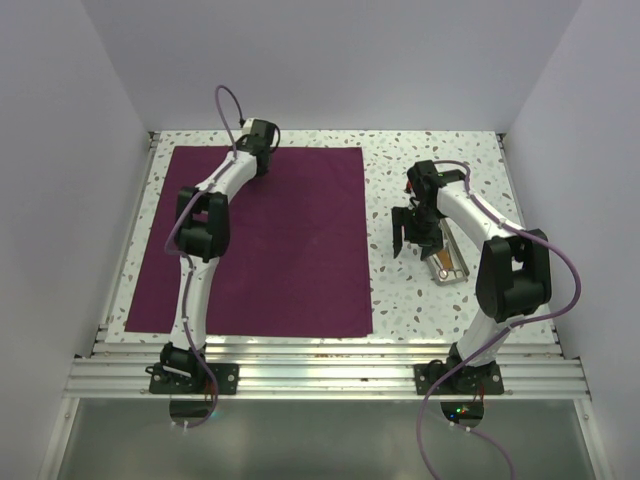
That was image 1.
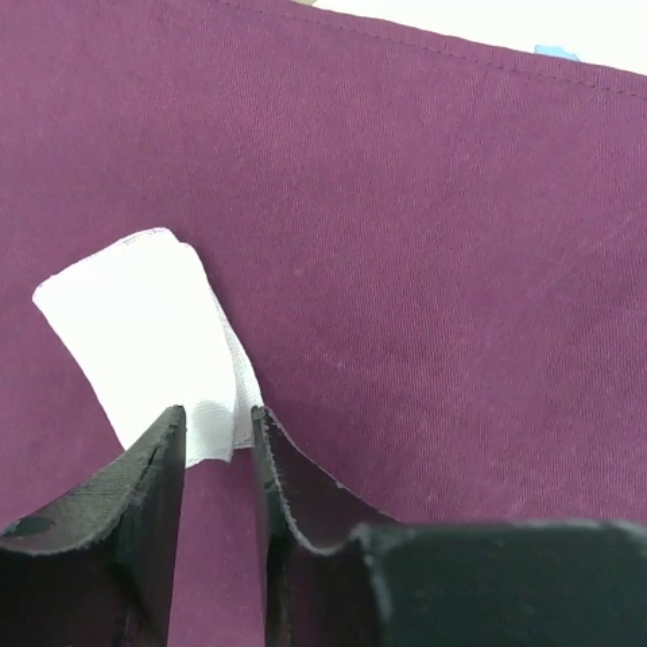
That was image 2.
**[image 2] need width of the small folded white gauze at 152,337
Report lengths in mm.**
49mm.

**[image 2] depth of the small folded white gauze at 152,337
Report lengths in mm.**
160mm.

